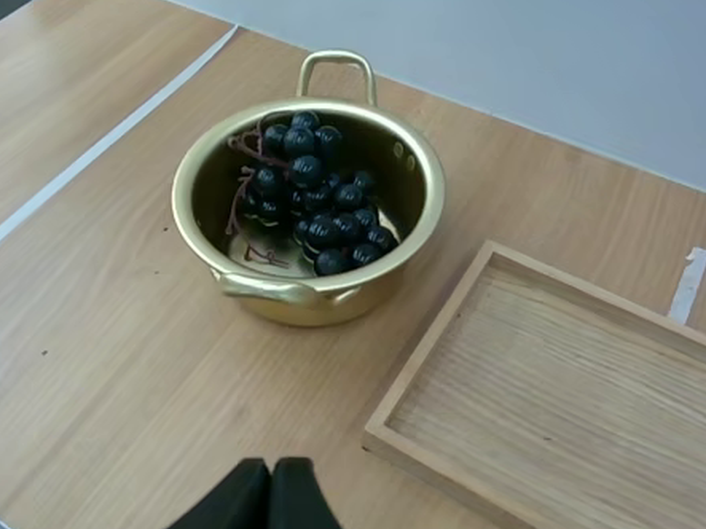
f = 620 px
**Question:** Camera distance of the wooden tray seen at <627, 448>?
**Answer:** 33.9 centimetres.

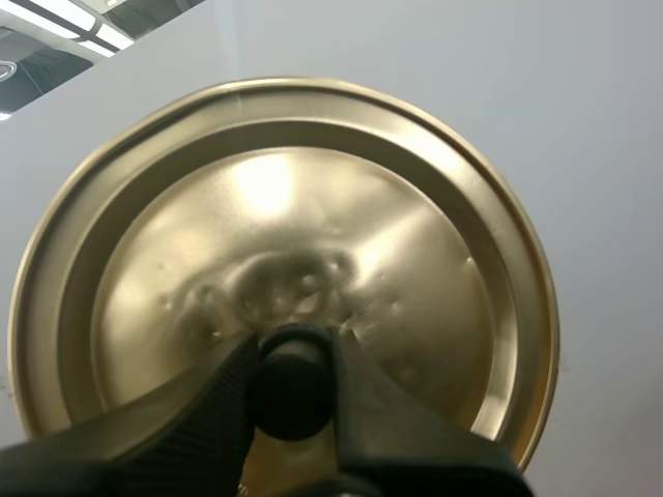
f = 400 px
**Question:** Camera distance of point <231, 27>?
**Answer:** 27.8 centimetres.

